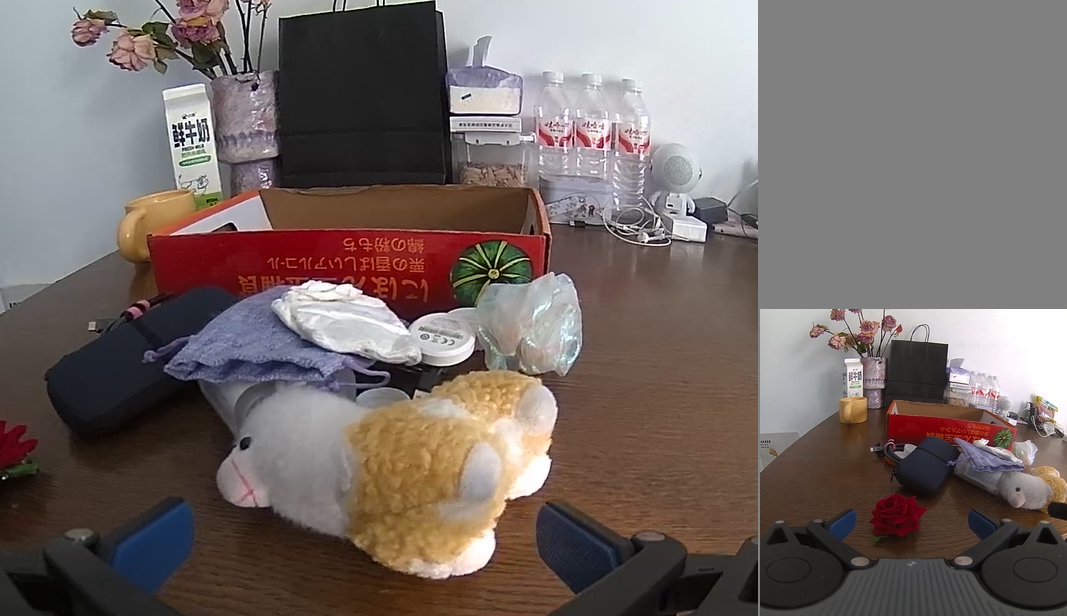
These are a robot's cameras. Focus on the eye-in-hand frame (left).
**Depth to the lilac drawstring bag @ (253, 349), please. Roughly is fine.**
roughly 24 cm

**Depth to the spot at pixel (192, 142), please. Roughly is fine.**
roughly 78 cm

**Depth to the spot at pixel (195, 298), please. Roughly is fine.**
roughly 35 cm

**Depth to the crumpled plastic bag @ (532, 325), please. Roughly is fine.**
roughly 29 cm

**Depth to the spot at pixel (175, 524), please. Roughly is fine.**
roughly 11 cm

